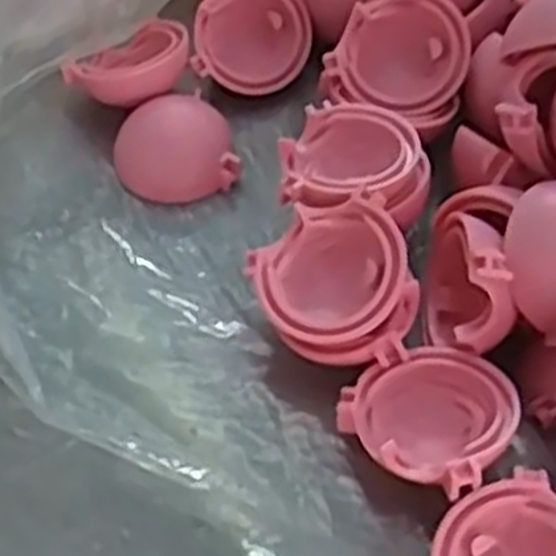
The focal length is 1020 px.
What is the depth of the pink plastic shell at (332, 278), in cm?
20.5
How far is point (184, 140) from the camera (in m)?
0.24
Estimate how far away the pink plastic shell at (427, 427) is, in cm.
19.5
